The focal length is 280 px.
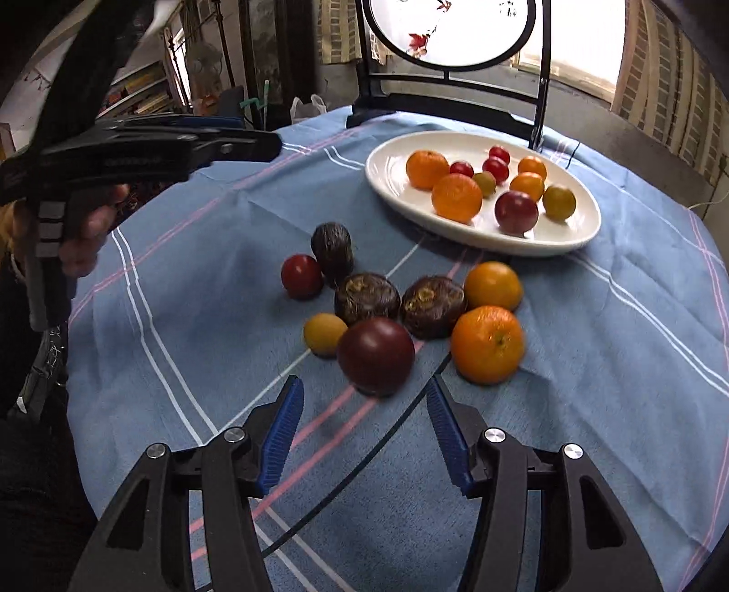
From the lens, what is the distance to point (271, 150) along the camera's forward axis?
135 millimetres

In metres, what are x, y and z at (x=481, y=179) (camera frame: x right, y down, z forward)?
(0.117, -0.132, 0.246)

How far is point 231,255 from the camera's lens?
0.787ft

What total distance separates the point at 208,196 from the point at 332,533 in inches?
16.14

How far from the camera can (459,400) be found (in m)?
0.14

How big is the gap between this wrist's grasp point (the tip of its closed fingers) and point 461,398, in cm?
5.6

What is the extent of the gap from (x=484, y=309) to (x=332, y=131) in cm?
46.7

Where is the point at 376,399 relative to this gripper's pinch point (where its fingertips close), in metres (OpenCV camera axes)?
(0.005, 0.013, 0.022)

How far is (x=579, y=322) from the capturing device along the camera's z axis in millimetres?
163

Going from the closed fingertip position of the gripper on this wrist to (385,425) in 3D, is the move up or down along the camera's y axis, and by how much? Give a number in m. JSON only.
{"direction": "down", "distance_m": 0.025}

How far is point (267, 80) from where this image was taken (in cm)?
119.7

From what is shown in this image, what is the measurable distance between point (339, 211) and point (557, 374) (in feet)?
0.76

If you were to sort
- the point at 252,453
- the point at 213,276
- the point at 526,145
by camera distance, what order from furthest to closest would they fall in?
1. the point at 526,145
2. the point at 213,276
3. the point at 252,453

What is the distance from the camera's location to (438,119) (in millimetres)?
448

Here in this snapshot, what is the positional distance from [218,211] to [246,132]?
0.21 meters

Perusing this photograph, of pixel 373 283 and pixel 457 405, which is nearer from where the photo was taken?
pixel 457 405

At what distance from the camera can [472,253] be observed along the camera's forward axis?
210 mm

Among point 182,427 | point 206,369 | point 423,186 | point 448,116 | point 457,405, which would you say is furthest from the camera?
point 448,116

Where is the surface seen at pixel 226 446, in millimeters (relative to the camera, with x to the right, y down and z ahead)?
(-40, 40, 67)

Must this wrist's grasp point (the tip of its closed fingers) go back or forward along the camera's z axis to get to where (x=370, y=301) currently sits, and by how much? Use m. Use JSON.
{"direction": "forward", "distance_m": 0.040}

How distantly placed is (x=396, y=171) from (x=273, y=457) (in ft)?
0.98

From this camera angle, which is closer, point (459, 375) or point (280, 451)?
point (280, 451)

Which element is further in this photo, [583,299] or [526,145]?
[526,145]

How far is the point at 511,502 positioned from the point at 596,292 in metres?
0.21

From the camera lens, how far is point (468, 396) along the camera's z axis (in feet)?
0.48

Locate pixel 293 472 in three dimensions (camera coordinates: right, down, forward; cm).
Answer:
(-3.7, 8.3, 12.3)

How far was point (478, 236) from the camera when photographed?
17.7cm
